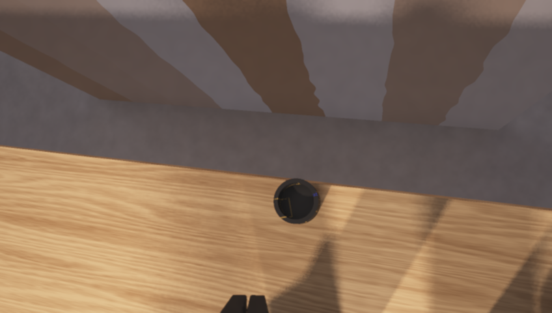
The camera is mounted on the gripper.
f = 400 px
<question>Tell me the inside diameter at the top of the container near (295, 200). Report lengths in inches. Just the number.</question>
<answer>1.2</answer>
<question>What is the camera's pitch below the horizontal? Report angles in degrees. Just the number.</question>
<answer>74</answer>
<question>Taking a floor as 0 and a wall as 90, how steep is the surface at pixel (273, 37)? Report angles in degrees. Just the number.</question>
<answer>90</answer>
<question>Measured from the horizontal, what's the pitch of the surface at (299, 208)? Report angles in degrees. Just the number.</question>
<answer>0</answer>
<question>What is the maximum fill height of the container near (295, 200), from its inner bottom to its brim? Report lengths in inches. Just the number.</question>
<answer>0.5</answer>
